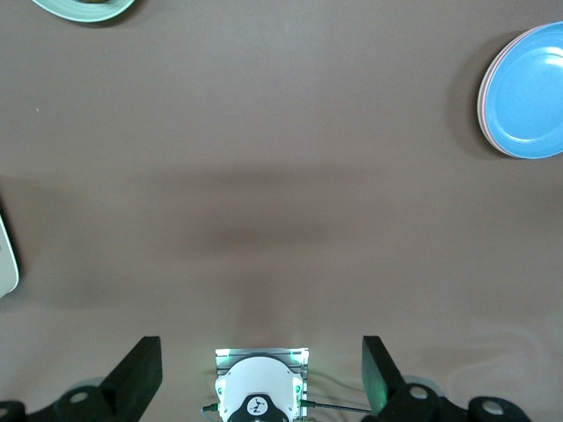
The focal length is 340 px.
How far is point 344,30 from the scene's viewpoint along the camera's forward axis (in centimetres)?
50.4

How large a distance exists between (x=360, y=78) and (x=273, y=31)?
15.0 centimetres

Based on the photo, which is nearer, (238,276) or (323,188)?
(323,188)

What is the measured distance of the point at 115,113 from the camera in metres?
0.529

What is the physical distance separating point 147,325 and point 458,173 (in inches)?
25.62

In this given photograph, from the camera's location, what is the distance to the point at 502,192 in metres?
0.608

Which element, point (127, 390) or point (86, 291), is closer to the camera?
point (127, 390)

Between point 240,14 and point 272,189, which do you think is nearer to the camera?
point 240,14

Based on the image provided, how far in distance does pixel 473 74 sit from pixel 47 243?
0.772 metres

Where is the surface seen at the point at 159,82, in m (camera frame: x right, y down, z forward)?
(-0.190, -0.202, 0.517)

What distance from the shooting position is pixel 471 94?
545 millimetres

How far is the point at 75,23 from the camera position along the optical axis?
0.483 metres

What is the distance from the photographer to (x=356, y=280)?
0.657 meters

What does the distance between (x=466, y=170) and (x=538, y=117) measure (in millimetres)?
134

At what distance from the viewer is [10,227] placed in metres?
0.587

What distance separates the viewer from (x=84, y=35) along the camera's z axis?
1.606ft

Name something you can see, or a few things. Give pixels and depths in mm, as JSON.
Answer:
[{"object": "blue plate", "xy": [528, 92], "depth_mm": 539}]

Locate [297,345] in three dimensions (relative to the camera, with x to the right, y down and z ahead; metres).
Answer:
(0.028, 0.273, 0.707)
